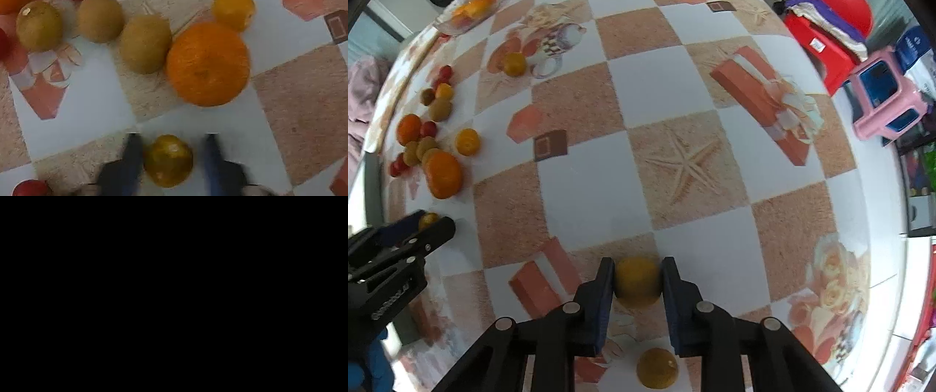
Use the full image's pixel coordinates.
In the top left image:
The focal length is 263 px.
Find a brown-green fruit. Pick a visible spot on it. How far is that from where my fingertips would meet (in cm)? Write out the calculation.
Where the fingertips would meet: pixel (171, 142), depth ≈ 13.1 cm
Brown-green fruit: pixel (145, 43), depth ≈ 11.5 cm
Ahead = object depth - fingertip depth = 11.5 - 13.1 = -1.6 cm
Right of the fingertips ≈ -1.2 cm
Down from the fingertips ≈ -4.8 cm
Total distance = √(ahead² + right² + down²) = √((-1.6)² + (-1.2)² + (-4.8)²) = 5.2 cm
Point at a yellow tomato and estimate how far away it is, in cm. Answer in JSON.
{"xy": [169, 161], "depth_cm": 10.9}
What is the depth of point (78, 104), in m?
0.131
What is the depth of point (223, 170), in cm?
9.3
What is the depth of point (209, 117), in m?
0.130
